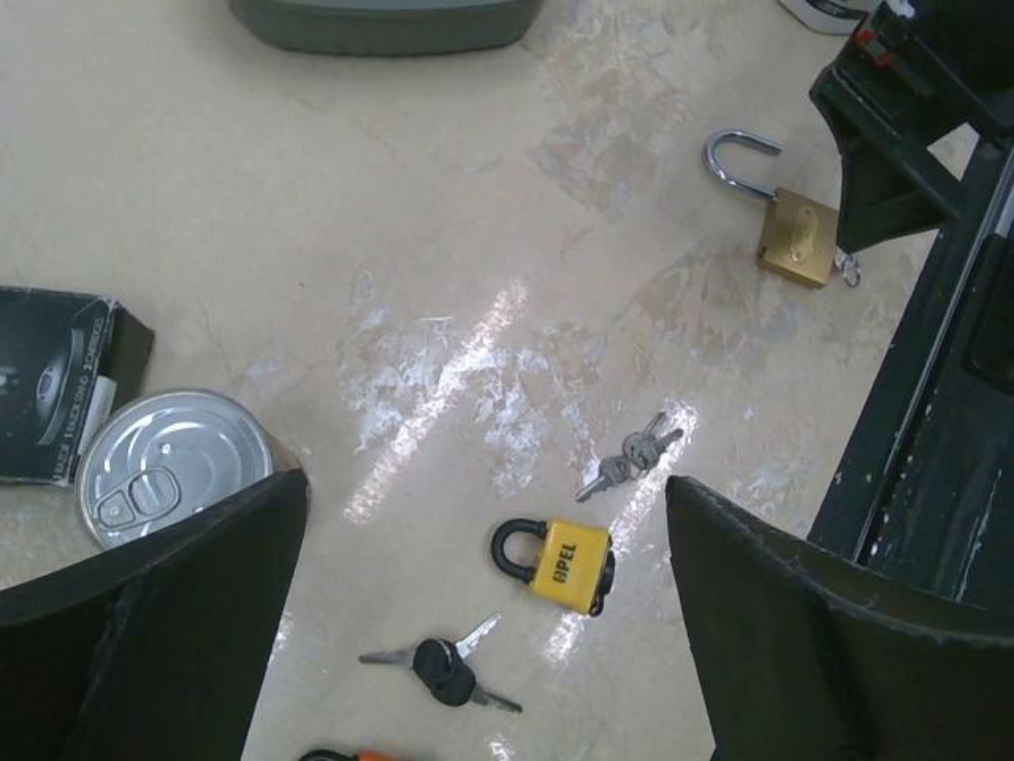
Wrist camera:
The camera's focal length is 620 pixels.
Question: For this image, determine the depth of the yellow OPEL padlock @ (572,574). Answer in m. Reply in plain English.
Answer: It's about 0.339 metres away.

Question: I'm about to grab the yellow OPEL padlock @ (572,574). How wide is it (m)? Reply in plain English.
Answer: Looks like 0.042 metres.

Question: Whats the length of the yellow OPEL padlock @ (572,574)
Answer in m. Reply in plain English.
Answer: Maybe 0.070 metres.

